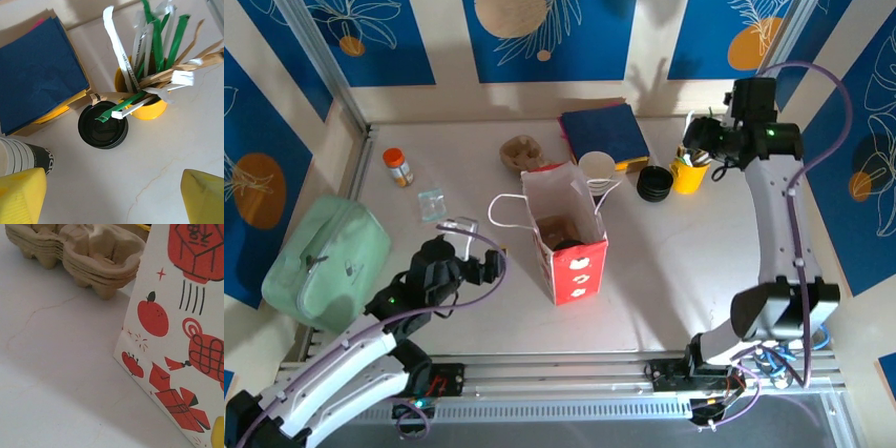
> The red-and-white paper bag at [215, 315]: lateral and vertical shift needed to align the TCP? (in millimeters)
77 mm right / 19 mm up
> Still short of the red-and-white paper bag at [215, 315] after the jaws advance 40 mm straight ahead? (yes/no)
Yes
